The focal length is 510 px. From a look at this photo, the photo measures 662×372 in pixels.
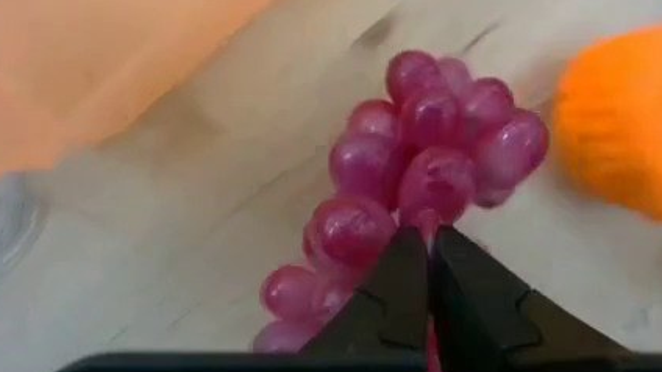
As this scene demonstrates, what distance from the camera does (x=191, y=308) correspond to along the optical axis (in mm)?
195

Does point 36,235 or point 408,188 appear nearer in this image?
point 408,188

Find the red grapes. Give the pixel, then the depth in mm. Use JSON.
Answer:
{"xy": [409, 175], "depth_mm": 116}

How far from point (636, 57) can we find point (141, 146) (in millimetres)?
175

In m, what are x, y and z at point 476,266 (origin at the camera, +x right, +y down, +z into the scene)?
(0.024, 0.013, 0.083)

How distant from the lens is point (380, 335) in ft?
0.205

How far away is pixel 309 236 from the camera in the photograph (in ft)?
0.395

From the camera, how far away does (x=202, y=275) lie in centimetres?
19.5

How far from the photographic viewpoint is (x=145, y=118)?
0.189 meters

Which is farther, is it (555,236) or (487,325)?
(555,236)

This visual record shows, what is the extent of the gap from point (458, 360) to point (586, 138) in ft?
0.392

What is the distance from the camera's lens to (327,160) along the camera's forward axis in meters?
0.197

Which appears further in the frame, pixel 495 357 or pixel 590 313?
pixel 590 313

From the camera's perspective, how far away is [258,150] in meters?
0.194

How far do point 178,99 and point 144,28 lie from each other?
0.028 meters

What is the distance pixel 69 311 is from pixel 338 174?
0.407 feet

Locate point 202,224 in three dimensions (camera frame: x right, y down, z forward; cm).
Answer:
(-4.7, 1.4, 19.3)

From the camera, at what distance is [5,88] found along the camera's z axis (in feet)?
0.599
